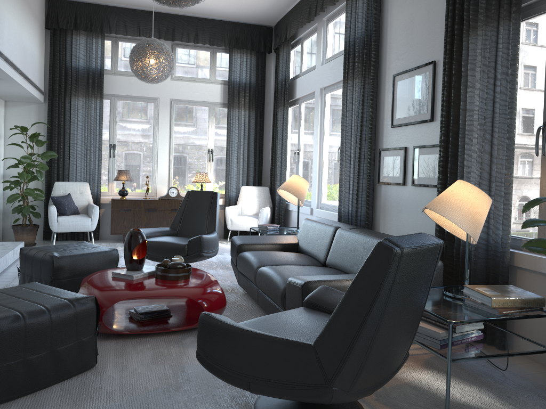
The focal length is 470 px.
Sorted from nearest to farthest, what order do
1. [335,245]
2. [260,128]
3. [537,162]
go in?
1. [537,162]
2. [335,245]
3. [260,128]

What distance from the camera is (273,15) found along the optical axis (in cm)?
683

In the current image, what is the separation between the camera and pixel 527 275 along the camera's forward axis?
2.76 meters

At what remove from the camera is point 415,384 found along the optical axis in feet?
7.66

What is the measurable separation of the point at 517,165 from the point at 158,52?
391 cm

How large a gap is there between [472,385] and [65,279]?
2.80m

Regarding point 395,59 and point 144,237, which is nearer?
point 144,237

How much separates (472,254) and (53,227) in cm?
488

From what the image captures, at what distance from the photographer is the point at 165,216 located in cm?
656

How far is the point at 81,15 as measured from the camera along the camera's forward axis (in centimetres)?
646

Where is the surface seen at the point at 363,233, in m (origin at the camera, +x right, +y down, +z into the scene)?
(0.64, 0.34, 3.31)

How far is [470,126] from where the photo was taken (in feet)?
10.2

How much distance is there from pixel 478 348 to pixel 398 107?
2.38m

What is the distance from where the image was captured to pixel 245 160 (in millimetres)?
7247

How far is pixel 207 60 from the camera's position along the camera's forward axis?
7178 millimetres

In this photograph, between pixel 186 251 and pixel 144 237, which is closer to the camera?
pixel 144 237

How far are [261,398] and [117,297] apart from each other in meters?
1.15

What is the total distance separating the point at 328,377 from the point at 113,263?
2.67 metres

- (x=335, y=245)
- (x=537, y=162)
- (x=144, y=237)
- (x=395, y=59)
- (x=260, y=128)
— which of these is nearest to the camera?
(x=537, y=162)

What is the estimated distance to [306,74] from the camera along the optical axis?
6.24 metres

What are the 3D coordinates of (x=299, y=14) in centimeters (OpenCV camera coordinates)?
(34, -221, 610)

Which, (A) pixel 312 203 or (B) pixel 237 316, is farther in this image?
(A) pixel 312 203

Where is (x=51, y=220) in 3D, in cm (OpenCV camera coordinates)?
(-272, 43, 582)
